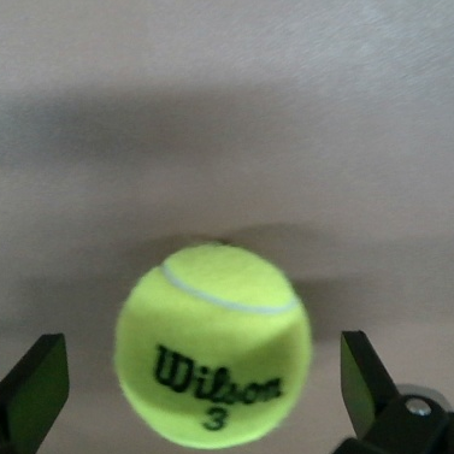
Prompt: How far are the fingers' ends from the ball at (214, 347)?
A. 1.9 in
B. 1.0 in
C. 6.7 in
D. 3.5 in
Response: B.

